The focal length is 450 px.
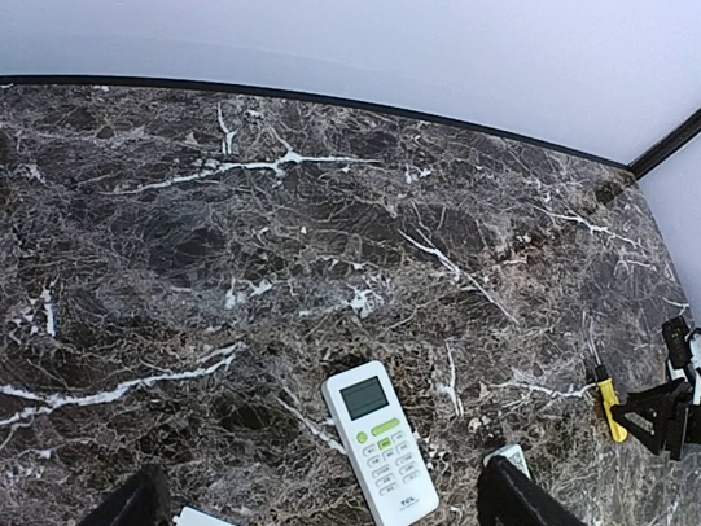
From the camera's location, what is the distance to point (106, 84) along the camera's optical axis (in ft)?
1.28

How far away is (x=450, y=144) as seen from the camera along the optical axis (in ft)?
1.82

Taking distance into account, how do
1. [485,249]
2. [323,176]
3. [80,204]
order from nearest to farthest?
1. [80,204]
2. [323,176]
3. [485,249]

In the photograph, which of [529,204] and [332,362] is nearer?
[332,362]

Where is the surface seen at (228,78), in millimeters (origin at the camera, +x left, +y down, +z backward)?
(135, -208, -458)

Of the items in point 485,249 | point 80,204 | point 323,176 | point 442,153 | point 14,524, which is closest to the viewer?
point 14,524

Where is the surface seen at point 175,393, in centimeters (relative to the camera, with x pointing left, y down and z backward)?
(12.8, 9.7, -30.1)

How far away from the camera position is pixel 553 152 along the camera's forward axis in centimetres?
67.2

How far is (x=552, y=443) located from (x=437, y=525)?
168 millimetres

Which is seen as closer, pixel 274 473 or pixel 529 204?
pixel 274 473

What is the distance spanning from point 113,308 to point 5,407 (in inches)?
4.57

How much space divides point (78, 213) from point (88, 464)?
205mm

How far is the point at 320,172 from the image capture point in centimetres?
44.6

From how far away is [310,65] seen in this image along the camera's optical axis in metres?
0.47

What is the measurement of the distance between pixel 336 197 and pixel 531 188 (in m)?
0.32

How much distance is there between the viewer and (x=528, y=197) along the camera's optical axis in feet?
1.90

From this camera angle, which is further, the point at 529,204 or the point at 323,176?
the point at 529,204

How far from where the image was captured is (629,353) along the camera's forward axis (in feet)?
1.77

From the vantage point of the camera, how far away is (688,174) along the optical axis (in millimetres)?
745

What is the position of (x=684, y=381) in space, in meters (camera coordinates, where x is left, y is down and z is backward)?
(-0.379, 0.134, -0.394)

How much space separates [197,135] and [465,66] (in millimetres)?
339

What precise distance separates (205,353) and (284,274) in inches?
3.89

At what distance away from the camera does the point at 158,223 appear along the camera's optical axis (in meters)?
0.35
